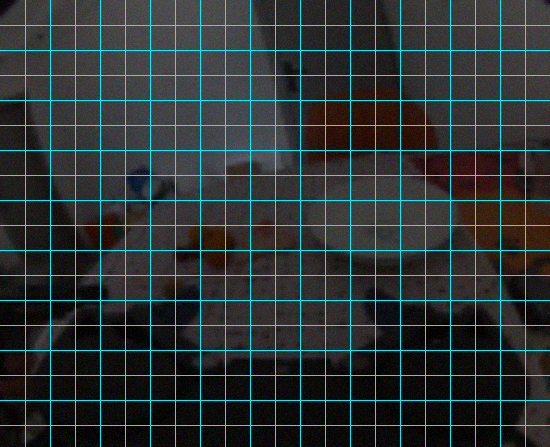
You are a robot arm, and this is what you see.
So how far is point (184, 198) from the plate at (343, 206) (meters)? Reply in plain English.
Taking depth into account, point (184, 198) and the plate at (343, 206) are 0.47 meters apart.
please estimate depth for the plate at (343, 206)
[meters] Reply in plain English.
The z-distance from the camera to the plate at (343, 206) is 0.38 meters.
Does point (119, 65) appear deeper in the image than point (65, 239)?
No.
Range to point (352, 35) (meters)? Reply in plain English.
From where the picture was taken, point (352, 35) is about 1.33 meters away.
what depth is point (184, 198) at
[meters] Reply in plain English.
Looking through the camera, point (184, 198) is about 0.67 meters away.
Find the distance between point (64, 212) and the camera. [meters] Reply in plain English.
The distance between the camera and point (64, 212) comes out to 1.99 meters.
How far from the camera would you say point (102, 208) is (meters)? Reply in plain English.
From the viewpoint of this photo, point (102, 208) is 2.18 meters away.
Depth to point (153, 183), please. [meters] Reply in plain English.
From where the picture was taken, point (153, 183) is about 1.88 meters away.
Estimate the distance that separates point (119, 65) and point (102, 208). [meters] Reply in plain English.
Between point (119, 65) and point (102, 208), the distance is 1.44 meters.
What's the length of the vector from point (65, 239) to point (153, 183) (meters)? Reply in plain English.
In the real scene, point (65, 239) and point (153, 183) are separated by 1.40 meters, point to point.
